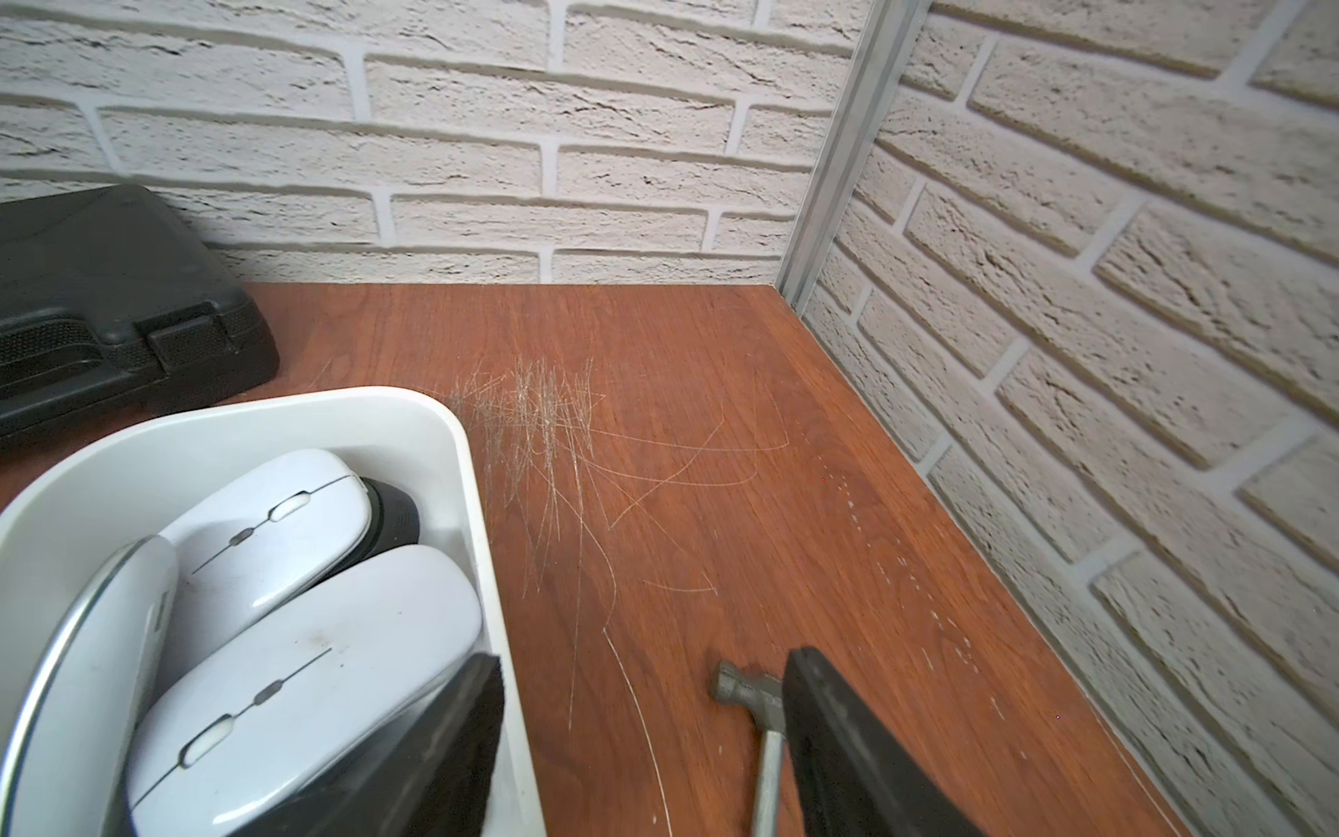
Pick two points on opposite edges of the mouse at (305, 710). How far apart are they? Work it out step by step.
Physical size ≈ 5.7 cm
Opposite edges: (246, 630), (339, 757)
Size in the image = √((339 - 246)² + (757 - 630)²) = 157 px
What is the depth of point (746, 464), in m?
0.343
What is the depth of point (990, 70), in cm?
34.1
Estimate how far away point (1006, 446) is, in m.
0.347
